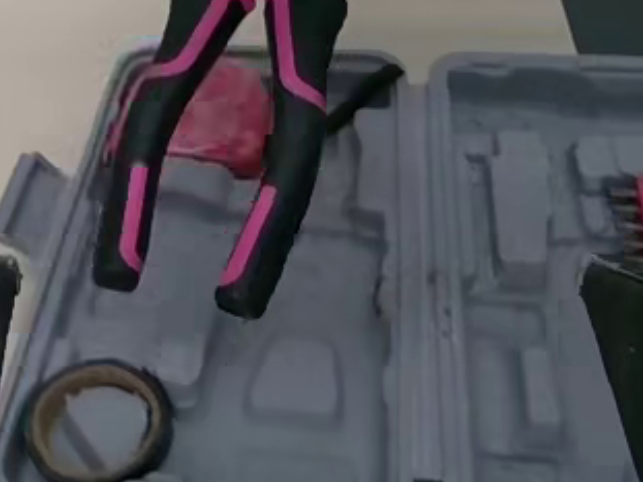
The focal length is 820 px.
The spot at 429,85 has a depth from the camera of 12 inches.
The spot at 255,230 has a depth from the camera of 8 inches.
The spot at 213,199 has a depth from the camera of 11 inches.
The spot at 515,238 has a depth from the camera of 11 inches.
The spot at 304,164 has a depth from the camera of 8 inches.
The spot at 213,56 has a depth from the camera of 9 inches.
